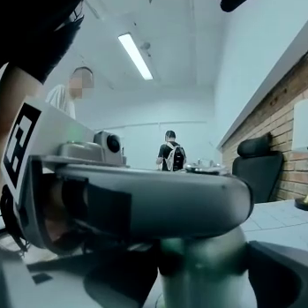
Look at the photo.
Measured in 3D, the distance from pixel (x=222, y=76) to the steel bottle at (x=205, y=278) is 2.58 m.
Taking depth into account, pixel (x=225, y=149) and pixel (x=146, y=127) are 2.26 m apart.
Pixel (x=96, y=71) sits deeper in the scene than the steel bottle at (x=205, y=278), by 3.58 m.
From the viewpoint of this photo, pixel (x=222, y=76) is 1.93 m away.
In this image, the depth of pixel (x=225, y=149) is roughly 2.54 m.
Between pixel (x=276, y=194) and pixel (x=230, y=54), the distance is 1.72 m.
